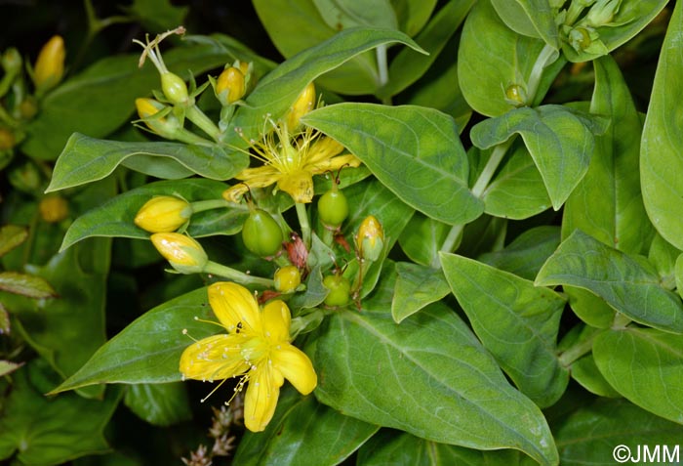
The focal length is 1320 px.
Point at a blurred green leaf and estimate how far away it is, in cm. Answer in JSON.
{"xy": [407, 153], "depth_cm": 34.0}
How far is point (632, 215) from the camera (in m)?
0.351
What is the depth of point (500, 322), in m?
0.341
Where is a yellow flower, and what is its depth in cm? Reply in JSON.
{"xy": [250, 352], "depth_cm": 32.9}
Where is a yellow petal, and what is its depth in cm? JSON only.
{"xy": [213, 359], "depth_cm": 33.0}
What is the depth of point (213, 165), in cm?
34.1
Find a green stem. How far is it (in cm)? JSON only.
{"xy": [236, 275], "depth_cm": 34.4}
